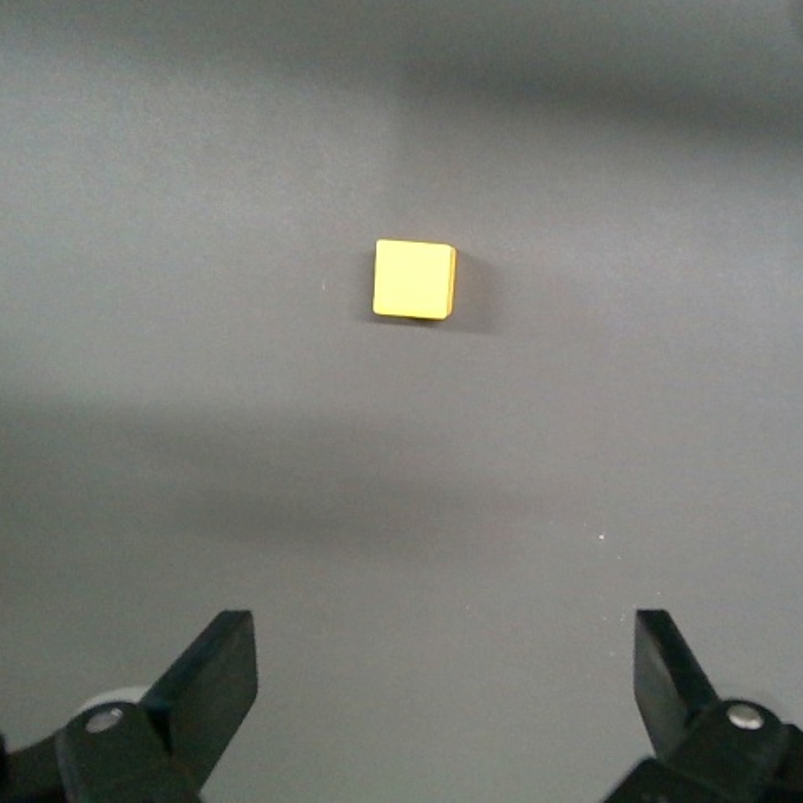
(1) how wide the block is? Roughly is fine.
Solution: 5 centimeters.
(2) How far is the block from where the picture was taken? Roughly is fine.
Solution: 44 centimeters.
